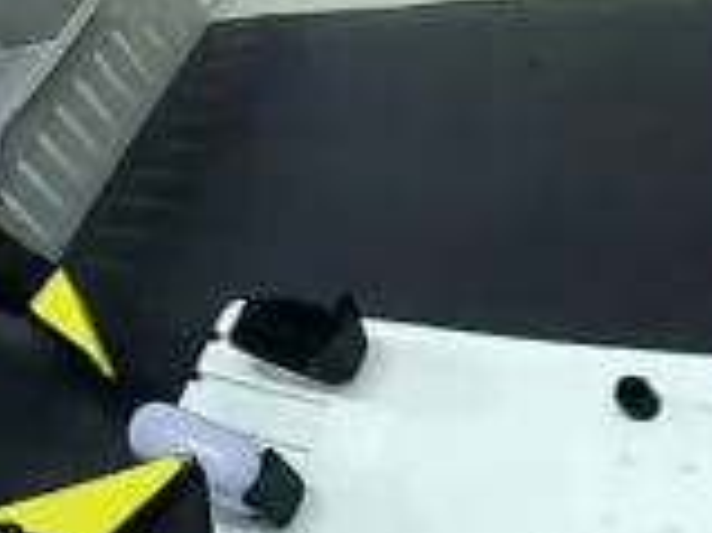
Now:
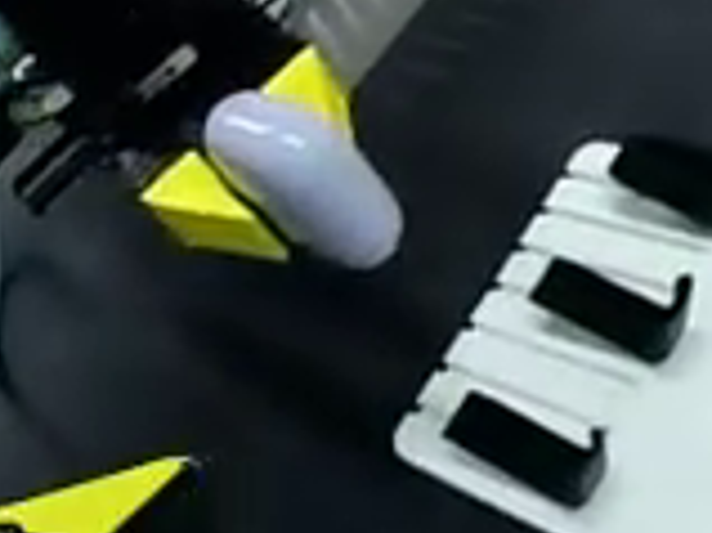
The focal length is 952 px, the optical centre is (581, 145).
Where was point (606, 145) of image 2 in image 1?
[237, 305]
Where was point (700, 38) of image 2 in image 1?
[343, 172]
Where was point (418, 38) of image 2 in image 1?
[118, 200]
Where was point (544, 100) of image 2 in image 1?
[207, 256]
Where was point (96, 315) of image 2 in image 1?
out of view
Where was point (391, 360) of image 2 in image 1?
out of view
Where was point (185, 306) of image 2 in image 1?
out of view
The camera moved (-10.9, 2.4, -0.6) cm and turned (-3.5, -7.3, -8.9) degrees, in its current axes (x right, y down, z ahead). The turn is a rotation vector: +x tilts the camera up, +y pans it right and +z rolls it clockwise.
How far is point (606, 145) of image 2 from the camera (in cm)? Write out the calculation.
Same point in image 1: (237, 305)
Lens distortion: too large to triangulate
Depth ≈ 40.8 cm
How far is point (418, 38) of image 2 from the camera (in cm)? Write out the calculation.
Same point in image 1: (118, 200)
Lens distortion: too large to triangulate
Depth ≈ 53.0 cm
